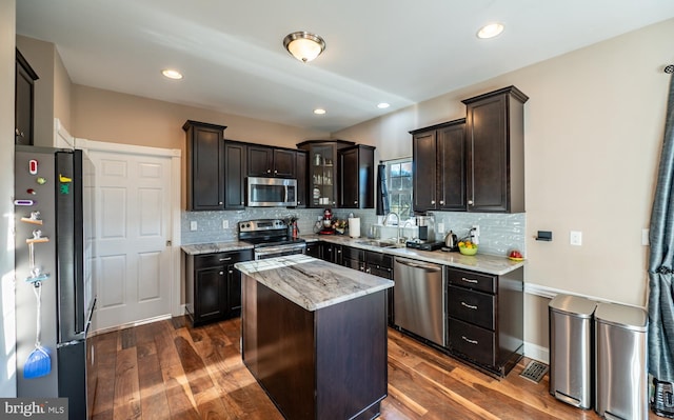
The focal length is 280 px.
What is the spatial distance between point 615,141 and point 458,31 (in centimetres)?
157

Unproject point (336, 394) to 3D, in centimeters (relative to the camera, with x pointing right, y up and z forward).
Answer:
(0, -116, 175)

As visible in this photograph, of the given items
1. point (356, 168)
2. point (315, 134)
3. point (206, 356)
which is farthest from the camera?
point (315, 134)

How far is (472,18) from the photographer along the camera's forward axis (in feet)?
6.66

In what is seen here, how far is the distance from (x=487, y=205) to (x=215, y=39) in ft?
9.42

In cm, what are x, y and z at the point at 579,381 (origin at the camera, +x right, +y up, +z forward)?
(180, -127, 206)

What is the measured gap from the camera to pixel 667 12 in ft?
6.52

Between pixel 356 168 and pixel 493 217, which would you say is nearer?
pixel 493 217

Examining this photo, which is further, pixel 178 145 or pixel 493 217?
pixel 178 145

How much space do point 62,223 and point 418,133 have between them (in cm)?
334

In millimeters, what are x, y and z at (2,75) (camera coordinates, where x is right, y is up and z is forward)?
(-1739, 701, 1447)

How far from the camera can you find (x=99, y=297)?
325cm

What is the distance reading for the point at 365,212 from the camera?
4598 mm

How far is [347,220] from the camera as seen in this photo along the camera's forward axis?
4996mm

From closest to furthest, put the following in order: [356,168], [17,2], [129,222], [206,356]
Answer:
1. [17,2]
2. [206,356]
3. [129,222]
4. [356,168]

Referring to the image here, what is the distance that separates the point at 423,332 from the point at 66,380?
2.88 metres

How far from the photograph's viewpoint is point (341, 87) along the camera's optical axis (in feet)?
10.8

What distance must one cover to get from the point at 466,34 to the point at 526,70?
1010mm

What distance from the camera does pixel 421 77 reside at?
3010mm

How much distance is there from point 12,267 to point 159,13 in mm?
1852

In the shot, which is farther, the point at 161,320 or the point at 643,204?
the point at 161,320

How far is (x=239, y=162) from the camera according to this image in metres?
3.96

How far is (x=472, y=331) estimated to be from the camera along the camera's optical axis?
2.58 m
